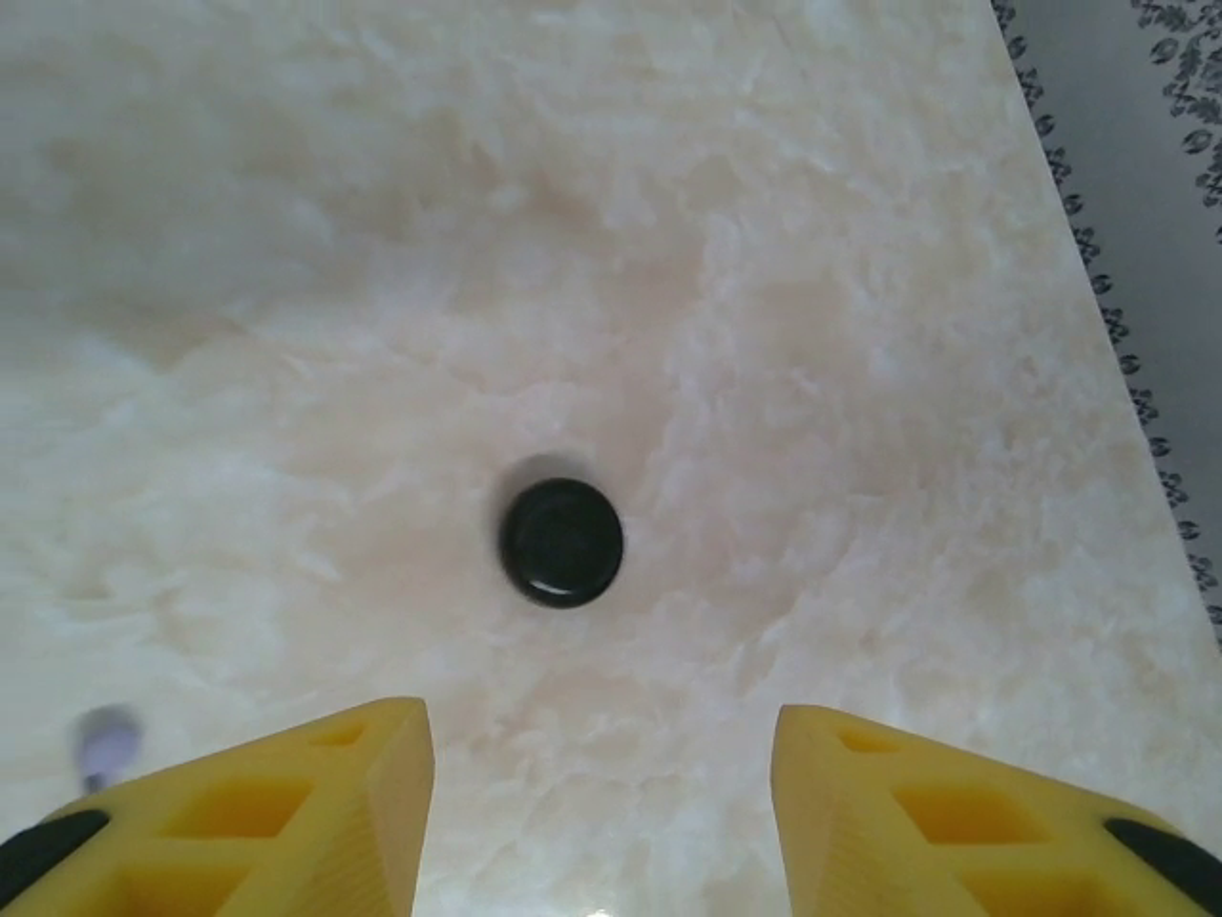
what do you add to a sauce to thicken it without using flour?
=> A cornstarch slurry
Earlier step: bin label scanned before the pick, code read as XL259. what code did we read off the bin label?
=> The bin label code was XL259.
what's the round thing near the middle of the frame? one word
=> Cap
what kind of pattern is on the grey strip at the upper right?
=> Dark floral or leafy print
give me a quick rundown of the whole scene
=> A small round black object, like a cap, sits on a cream and beige marbled surface between two yellow gripper fingers. A blurry light purple item is partly hidden by the left finger. A grey area with dark decorative patterning runs along the right edge.
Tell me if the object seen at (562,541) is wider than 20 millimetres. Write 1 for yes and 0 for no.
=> 1
